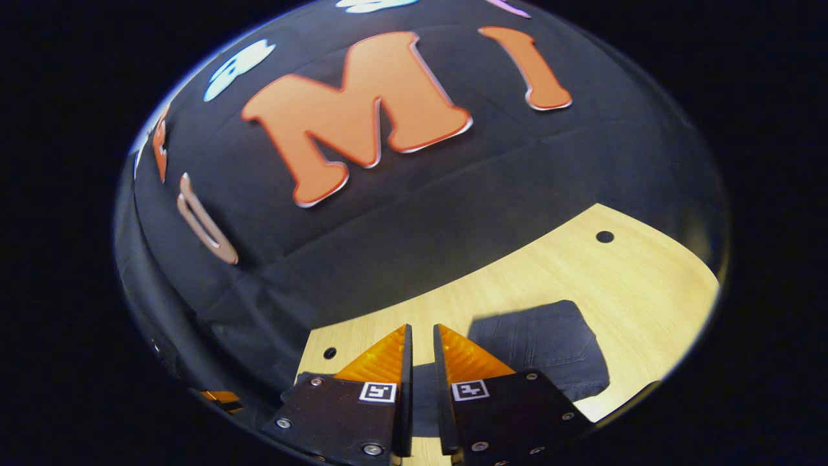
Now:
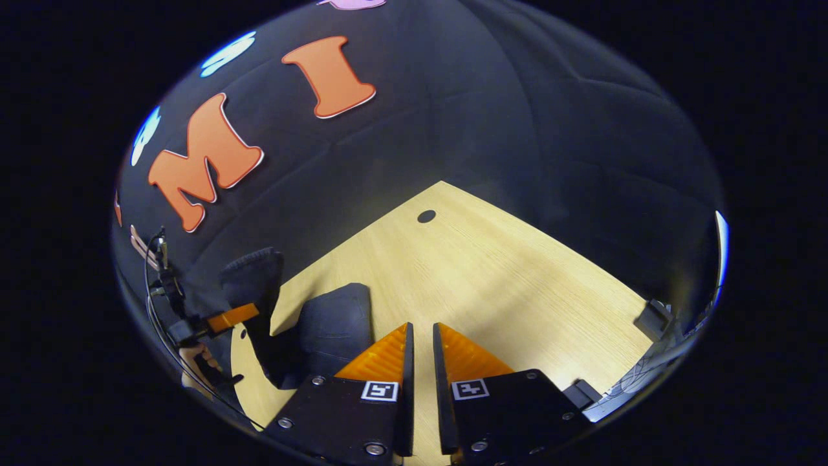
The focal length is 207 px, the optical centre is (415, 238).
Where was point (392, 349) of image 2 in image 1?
on the gripper
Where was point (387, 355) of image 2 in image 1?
on the gripper
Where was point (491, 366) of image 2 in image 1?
on the gripper
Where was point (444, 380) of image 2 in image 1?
on the gripper
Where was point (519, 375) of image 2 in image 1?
on the gripper
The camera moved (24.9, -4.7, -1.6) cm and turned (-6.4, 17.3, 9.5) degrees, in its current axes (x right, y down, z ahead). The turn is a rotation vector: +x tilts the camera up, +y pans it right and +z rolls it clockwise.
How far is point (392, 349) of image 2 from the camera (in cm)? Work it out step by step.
In image 1: it moves with the camera, so can't triangulate
Estimated depth ≈ 10.5 cm
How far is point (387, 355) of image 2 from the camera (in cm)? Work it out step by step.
In image 1: it moves with the camera, so can't triangulate
Estimated depth ≈ 9.8 cm
